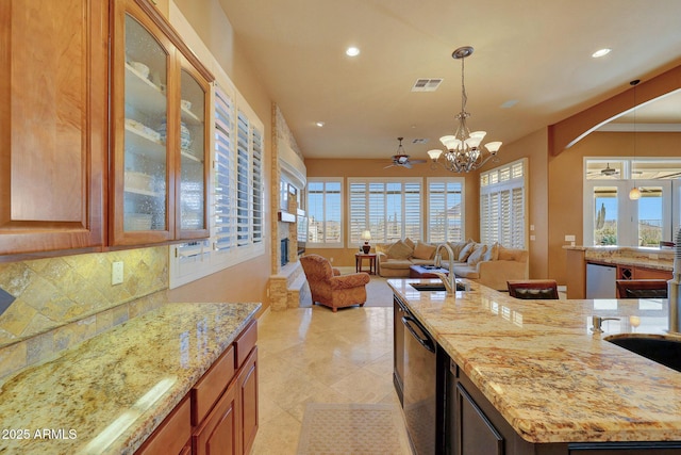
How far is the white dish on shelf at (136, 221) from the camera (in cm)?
111.9
